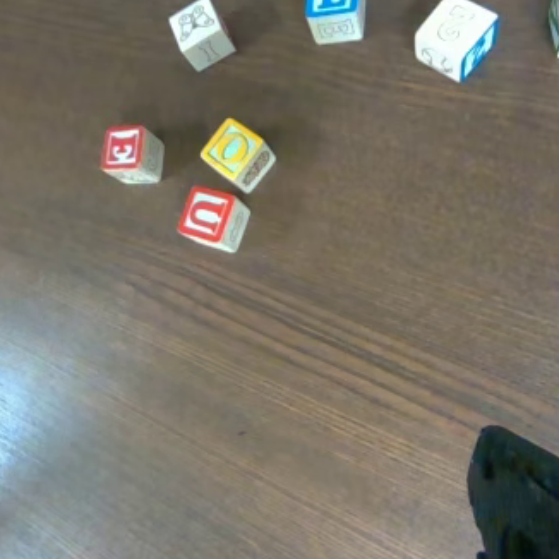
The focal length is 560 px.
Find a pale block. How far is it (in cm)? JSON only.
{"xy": [456, 35], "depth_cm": 30.0}
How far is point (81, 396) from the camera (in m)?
0.378
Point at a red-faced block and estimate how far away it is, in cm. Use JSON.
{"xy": [216, 215], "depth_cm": 33.3}
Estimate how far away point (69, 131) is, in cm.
43.1
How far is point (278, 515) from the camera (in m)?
0.313
